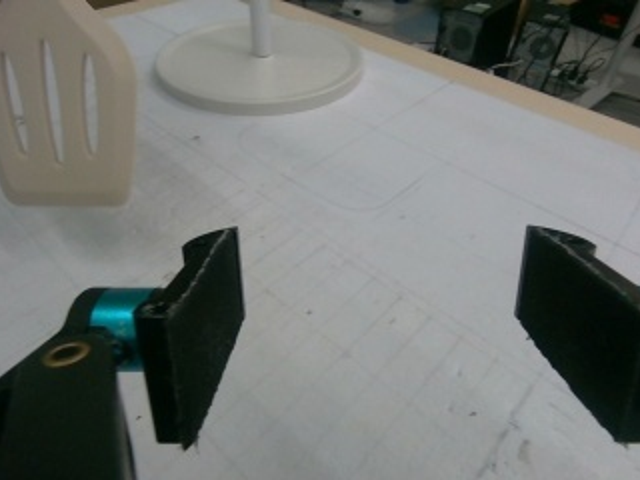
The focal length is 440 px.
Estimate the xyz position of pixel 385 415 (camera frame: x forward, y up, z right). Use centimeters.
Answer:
(19.6, -7.9, 3.0)

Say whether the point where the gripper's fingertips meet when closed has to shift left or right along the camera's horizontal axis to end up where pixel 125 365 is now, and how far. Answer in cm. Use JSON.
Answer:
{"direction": "left", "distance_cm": 4.6}

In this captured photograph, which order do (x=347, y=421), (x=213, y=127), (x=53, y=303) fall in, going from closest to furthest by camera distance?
(x=347, y=421), (x=53, y=303), (x=213, y=127)

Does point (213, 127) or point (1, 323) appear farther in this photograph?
point (213, 127)

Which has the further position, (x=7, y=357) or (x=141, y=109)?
(x=141, y=109)

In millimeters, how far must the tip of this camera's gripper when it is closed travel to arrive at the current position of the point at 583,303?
49

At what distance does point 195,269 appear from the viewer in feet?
0.275

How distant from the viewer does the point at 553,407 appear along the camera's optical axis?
199 mm

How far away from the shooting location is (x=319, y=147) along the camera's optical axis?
13.75 inches

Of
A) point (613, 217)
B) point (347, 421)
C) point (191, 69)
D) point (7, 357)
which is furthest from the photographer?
point (191, 69)

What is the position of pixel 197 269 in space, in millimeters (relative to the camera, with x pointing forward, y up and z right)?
(84, -6, -23)

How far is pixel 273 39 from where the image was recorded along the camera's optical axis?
0.482 metres

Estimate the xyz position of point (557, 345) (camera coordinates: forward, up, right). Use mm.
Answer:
(89, -22, 50)

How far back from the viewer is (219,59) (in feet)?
1.444

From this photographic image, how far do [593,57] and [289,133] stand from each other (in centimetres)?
235.5

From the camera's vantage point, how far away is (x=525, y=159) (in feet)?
1.122

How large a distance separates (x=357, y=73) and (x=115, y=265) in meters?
0.289

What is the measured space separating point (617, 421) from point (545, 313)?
0.087 ft

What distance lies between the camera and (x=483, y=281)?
0.252 meters

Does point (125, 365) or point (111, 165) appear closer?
point (125, 365)

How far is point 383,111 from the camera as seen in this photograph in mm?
393

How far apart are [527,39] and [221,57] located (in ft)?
4.841

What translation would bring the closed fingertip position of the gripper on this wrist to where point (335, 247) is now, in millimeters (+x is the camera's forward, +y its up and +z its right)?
(158, 2, -3)

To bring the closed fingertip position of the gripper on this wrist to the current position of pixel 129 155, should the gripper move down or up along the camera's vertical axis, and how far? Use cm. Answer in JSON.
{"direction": "up", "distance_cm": 5.0}

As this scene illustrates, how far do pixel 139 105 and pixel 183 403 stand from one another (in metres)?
0.379

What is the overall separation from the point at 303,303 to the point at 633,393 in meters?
0.182

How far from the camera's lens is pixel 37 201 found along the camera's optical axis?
24.0 cm
